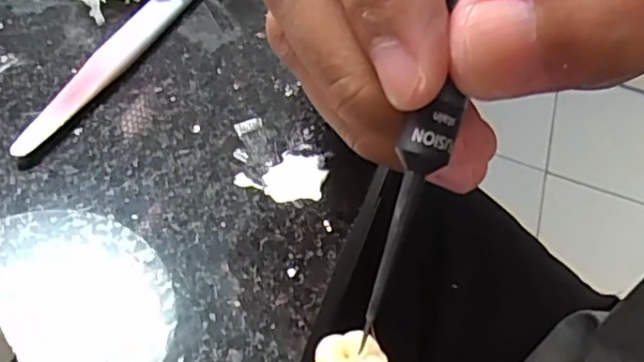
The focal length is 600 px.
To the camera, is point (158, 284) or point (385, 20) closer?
point (385, 20)

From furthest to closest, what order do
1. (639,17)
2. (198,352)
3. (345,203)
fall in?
(345,203) > (198,352) > (639,17)

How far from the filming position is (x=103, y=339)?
0.106m

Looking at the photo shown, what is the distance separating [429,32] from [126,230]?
7.3 cm

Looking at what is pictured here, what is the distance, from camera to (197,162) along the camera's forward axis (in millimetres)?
137

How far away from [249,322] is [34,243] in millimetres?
46

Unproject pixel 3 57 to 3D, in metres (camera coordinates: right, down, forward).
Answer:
(-0.084, -0.032, 0.151)

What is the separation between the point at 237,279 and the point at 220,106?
0.051 meters

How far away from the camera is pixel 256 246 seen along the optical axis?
125 mm

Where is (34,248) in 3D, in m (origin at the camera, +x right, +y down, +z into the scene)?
(-0.057, 0.014, 0.115)

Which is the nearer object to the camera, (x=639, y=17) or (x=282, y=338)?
(x=639, y=17)

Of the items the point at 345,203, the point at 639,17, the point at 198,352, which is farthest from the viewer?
the point at 345,203

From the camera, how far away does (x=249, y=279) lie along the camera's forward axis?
0.391ft

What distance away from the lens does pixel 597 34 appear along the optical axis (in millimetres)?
86

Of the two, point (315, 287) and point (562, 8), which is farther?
point (315, 287)

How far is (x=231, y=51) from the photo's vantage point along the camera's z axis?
6.54 inches

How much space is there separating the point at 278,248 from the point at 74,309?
0.137ft

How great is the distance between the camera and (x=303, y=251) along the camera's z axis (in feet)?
0.412

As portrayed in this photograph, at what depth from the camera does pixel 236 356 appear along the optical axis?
108 mm

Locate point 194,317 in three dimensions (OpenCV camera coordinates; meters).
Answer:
(-0.024, 0.026, 0.112)

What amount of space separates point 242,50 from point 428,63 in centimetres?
8.9

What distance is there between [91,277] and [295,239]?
4.2 centimetres

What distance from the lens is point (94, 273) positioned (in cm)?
11.5
